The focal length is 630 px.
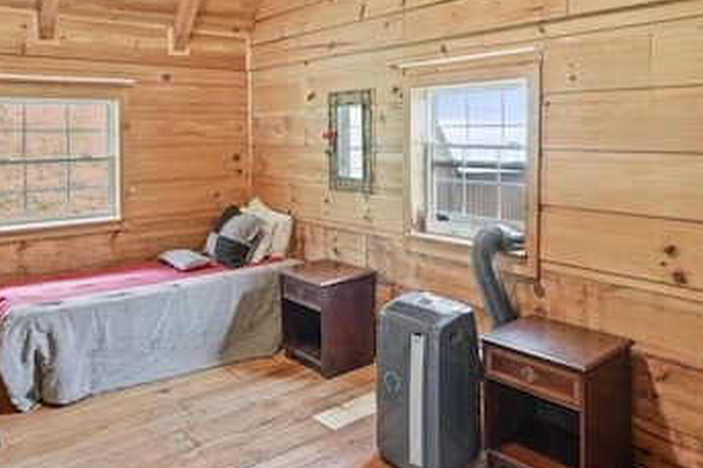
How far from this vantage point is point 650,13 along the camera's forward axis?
93.2 inches

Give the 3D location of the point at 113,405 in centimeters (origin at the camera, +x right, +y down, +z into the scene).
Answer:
(-128, 93, 372)

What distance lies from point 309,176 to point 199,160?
1.00m

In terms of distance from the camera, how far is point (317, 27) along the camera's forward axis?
4.42 meters

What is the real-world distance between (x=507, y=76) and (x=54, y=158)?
321cm

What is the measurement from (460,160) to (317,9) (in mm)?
1653

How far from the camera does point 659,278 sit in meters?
2.44

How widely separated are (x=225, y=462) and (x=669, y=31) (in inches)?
104

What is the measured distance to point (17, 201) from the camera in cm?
461

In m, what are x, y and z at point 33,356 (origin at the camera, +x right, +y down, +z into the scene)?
(-1.70, 0.66, 3.75)

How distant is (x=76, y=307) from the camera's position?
3.87 metres

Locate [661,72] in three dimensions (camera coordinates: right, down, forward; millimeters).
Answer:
(1227, -640, 2353)

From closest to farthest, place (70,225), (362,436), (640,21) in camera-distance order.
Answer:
(640,21)
(362,436)
(70,225)

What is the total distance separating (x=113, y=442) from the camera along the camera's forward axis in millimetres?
3275

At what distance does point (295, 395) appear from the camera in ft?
12.1

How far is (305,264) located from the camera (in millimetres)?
4453

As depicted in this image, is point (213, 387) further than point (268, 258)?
No

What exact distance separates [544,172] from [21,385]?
298 centimetres

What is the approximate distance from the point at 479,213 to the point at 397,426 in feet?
4.21

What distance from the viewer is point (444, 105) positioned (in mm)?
3643

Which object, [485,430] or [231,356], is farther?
[231,356]

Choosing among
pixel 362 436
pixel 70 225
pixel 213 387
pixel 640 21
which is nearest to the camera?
pixel 640 21
